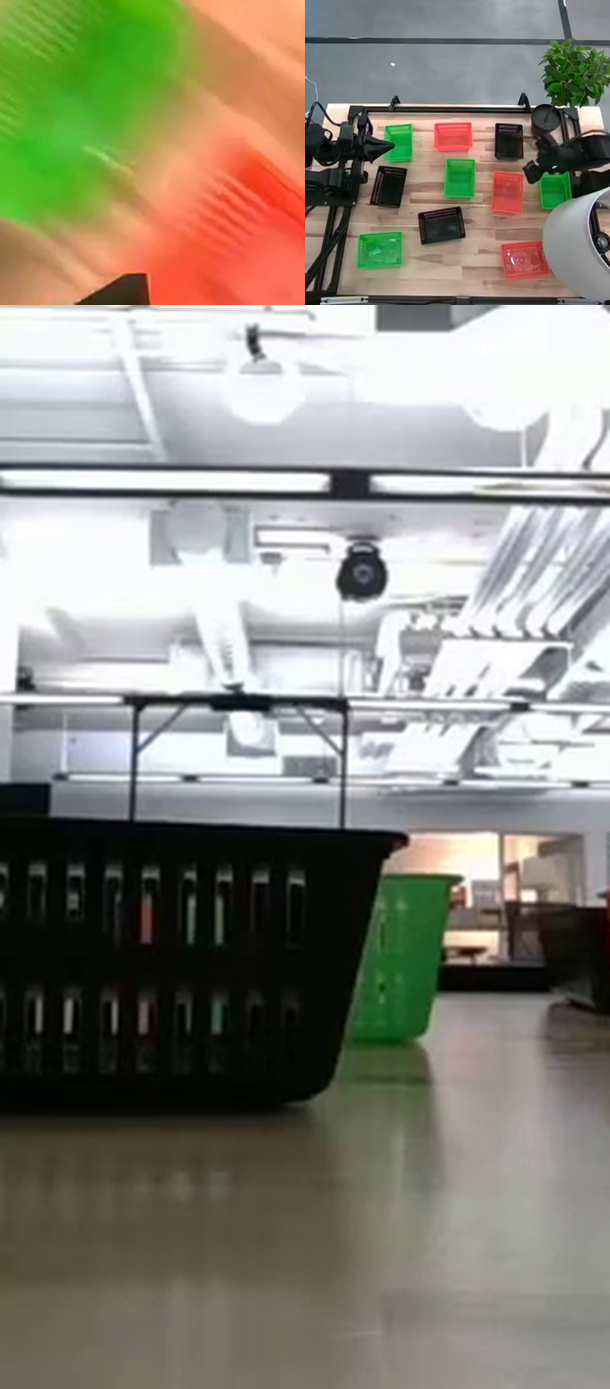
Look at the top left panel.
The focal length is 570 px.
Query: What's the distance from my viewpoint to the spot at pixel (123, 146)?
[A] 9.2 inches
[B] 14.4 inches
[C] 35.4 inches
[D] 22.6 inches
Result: [B] 14.4 inches
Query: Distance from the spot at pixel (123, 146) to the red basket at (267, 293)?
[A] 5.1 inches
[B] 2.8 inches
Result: [A] 5.1 inches
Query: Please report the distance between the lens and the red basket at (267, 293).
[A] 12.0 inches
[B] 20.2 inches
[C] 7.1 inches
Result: [A] 12.0 inches
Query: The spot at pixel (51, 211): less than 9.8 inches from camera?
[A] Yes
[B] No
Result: [B] No
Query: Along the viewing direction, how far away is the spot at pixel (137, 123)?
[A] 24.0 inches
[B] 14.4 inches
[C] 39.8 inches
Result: [B] 14.4 inches
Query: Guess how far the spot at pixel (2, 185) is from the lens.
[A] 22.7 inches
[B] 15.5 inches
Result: [B] 15.5 inches
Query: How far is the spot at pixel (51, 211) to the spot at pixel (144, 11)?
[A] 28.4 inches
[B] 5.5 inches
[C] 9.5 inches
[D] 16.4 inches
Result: [B] 5.5 inches
